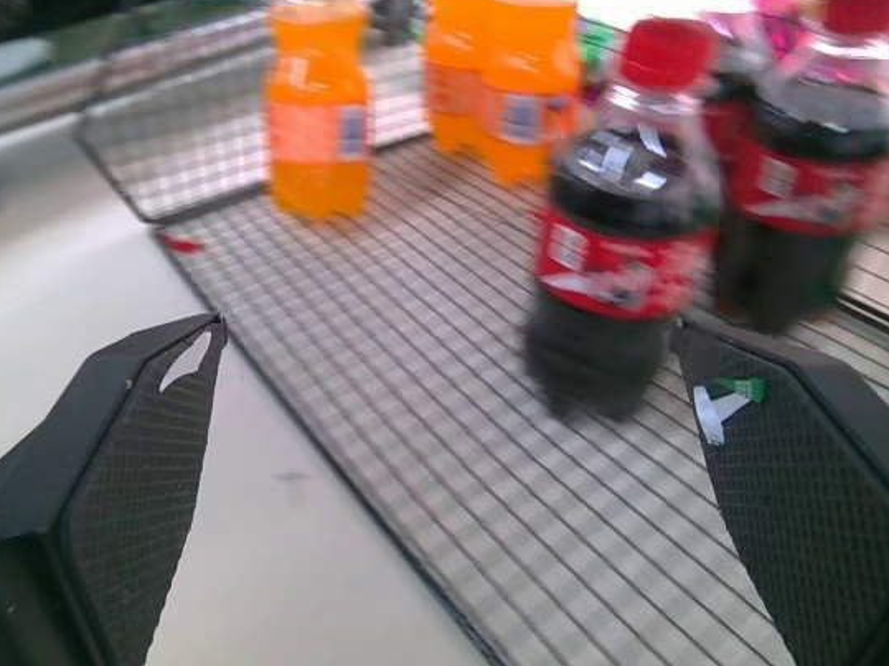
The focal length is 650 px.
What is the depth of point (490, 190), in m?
0.44
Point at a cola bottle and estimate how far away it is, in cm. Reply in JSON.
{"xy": [822, 172], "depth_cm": 25.4}
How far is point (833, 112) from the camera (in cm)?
24.7
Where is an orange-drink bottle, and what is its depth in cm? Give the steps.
Position in the image: (531, 70)
Opposite edges: (487, 43), (576, 46)
Size in pixels = sqrt((576 - 487)**2 + (46 - 43)**2) = 89 px
Physical size ~ 5.3 cm
Distance from the camera = focal length * physical size / size in pixels = 650 * 5.3 / 89 = 38.7 cm
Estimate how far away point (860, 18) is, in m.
0.24
